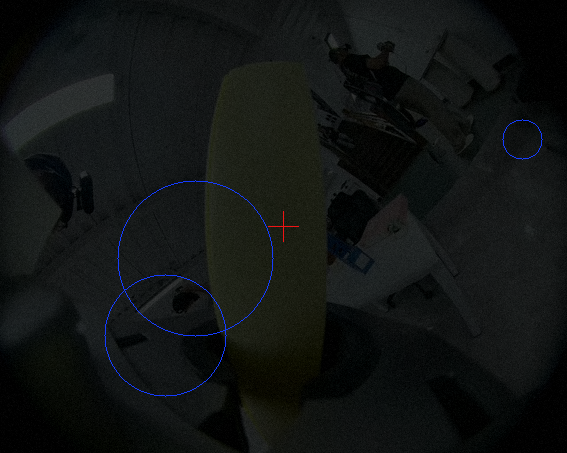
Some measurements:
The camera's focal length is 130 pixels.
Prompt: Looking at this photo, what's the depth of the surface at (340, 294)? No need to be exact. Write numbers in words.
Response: sixty-seven centimetres

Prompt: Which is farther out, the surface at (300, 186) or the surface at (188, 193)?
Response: the surface at (188, 193)

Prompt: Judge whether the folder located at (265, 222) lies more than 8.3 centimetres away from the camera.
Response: no

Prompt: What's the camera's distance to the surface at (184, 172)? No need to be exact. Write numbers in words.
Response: one hundred forty-five centimetres

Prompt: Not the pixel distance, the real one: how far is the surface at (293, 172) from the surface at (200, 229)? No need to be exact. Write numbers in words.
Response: two hundred eighty-eight centimetres

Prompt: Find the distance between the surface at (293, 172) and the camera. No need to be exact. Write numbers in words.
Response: six centimetres

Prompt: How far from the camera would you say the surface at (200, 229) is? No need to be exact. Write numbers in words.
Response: two hundred forty-two centimetres

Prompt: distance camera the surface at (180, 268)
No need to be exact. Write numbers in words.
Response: two hundred forty-eight centimetres

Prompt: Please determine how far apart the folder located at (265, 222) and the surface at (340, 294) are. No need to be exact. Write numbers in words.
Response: seventy-eight centimetres

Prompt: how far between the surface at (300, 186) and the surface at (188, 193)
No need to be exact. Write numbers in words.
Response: one hundred ninety-eight centimetres

